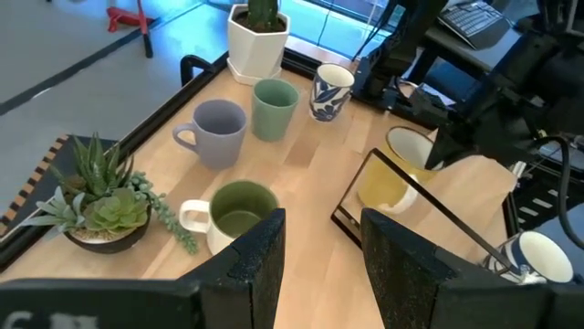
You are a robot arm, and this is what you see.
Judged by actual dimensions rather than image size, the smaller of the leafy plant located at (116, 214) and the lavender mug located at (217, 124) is the leafy plant.
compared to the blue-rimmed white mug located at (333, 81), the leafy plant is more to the left in this shot.
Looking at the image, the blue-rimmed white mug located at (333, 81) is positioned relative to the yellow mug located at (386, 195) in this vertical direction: up.
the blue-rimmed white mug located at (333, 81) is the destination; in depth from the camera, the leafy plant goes farther
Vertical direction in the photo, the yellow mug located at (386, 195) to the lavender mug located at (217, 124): up.
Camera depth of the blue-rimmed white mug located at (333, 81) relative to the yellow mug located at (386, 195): farther.
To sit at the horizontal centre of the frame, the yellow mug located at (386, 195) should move left.
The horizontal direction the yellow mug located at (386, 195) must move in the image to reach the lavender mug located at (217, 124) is left.
